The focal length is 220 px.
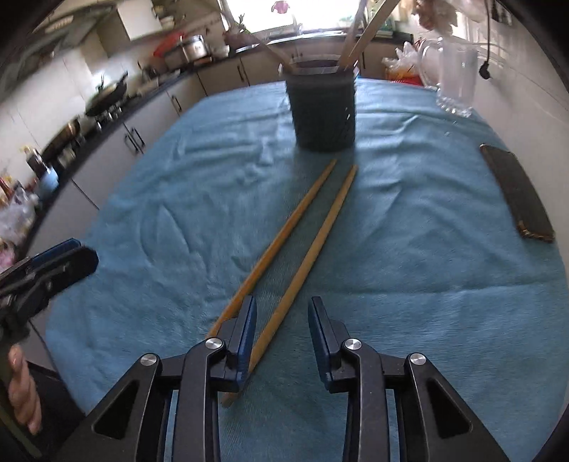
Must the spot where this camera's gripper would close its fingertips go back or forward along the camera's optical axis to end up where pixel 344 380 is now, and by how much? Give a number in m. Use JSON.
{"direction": "back", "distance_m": 0.063}

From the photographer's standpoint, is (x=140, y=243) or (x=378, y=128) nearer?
(x=140, y=243)

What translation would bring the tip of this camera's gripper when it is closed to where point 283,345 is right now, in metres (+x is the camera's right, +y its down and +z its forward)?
(0.001, 0.028, 0.002)

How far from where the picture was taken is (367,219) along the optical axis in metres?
0.17

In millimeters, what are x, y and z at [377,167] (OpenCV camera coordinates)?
(101, -81, 201)

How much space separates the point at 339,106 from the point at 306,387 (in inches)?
9.42

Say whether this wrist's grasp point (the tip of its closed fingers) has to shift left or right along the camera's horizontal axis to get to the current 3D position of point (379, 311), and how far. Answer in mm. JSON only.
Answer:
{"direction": "right", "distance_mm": 64}

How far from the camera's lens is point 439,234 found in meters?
0.15

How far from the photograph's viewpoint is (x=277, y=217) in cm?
19.1

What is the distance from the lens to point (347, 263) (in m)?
0.15

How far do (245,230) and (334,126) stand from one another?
14.2cm

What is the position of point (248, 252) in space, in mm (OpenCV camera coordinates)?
(-27, 6, 178)

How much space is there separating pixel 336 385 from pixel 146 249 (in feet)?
0.74

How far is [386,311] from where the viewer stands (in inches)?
5.03

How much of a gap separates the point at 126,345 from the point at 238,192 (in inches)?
7.56

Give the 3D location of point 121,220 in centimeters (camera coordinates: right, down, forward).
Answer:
(-23.1, -3.7, 25.5)

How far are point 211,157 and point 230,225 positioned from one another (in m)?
0.14

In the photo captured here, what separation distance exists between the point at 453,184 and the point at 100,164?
3.802 ft

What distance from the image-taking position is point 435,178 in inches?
7.00

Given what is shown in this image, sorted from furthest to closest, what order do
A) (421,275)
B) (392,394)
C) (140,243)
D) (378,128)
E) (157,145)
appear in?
(157,145), (378,128), (140,243), (421,275), (392,394)

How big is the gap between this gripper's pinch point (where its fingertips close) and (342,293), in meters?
0.04

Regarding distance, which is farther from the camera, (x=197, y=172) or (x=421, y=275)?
(x=197, y=172)

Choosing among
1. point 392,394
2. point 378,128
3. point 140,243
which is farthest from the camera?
point 378,128

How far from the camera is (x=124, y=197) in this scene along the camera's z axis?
0.29 metres

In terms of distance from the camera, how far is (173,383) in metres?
0.06

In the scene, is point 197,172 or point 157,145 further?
point 157,145

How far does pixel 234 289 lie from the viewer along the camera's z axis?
6.37 inches
